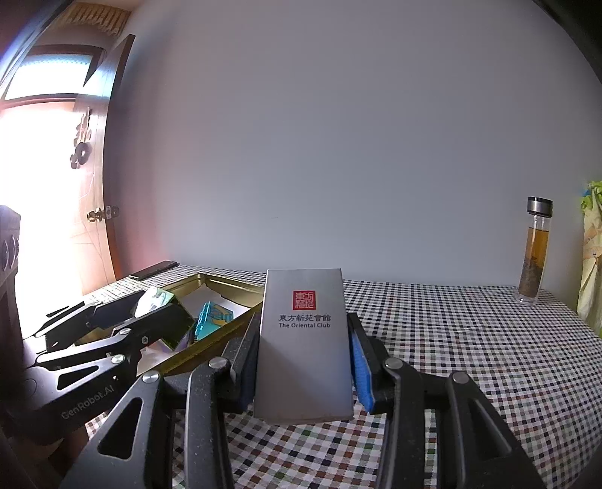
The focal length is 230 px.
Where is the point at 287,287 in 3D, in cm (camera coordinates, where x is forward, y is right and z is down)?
(11.1, -0.8, 1.4)

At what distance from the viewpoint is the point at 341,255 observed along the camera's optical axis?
50.5 cm

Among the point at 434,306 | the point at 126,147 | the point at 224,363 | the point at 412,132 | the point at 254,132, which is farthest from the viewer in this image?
the point at 126,147

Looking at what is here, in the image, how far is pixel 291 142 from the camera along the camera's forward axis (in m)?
0.475

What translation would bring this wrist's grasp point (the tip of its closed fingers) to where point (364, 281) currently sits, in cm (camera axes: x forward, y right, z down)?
(35.6, 12.8, 1.4)

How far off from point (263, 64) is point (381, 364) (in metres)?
0.661

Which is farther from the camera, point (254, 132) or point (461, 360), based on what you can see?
point (254, 132)

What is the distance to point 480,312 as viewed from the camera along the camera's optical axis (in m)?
0.306

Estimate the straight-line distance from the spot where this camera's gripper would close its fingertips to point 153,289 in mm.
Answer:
118

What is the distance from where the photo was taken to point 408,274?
461 mm

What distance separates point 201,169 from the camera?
1.903ft

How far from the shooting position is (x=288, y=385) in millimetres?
82

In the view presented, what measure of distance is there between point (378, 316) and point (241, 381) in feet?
1.005

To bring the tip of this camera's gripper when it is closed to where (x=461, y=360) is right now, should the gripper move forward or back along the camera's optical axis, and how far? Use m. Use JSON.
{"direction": "forward", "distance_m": 0.081}

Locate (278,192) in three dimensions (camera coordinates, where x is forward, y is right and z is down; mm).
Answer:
(518, -59, -151)

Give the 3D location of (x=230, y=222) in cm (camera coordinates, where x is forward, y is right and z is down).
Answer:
(58.6, -19.3, -9.3)

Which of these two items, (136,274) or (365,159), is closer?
(365,159)

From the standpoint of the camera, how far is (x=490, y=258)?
383 millimetres

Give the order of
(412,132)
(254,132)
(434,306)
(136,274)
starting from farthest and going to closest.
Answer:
(136,274), (254,132), (412,132), (434,306)

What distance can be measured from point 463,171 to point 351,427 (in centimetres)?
47.6

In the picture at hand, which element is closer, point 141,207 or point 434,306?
point 434,306

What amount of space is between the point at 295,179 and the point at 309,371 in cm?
46.7

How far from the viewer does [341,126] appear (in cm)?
42.8

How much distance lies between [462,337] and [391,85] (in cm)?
49.0

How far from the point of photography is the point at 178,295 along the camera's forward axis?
0.369 m

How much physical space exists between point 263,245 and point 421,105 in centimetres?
49.4

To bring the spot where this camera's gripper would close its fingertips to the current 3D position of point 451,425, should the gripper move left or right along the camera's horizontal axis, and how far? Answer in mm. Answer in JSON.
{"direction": "right", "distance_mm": 45}
